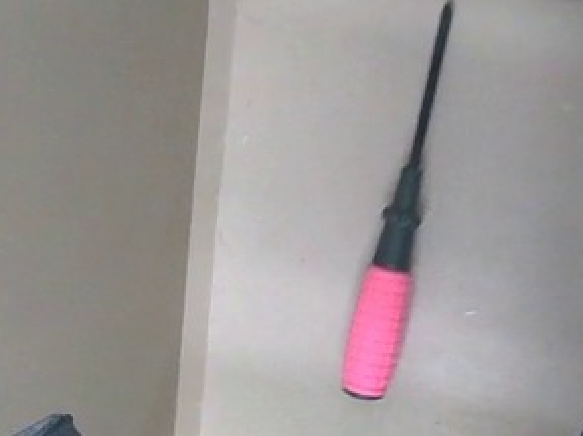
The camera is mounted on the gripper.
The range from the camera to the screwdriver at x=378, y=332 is 349 mm.
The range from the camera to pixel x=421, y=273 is 355 mm.
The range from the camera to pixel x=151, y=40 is 332 mm.
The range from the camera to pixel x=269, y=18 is 364 mm.
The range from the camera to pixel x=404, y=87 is 350 mm.
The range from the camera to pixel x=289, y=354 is 377 mm.
